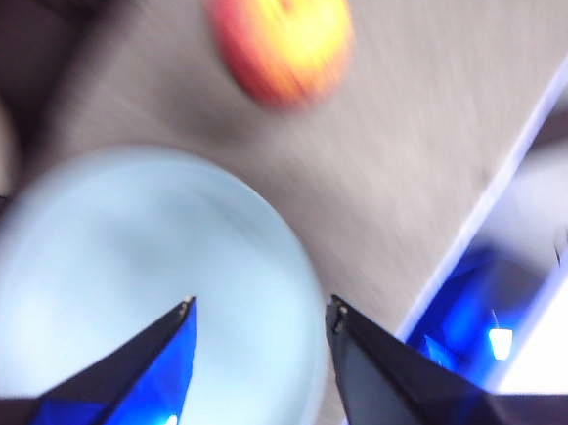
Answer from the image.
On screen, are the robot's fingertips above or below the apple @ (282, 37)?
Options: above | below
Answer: below
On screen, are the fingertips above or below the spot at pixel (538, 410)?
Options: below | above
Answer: above
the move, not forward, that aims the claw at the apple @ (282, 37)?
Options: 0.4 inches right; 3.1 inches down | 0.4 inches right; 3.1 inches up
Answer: 0.4 inches right; 3.1 inches up
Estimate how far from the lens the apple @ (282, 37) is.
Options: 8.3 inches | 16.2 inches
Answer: 8.3 inches
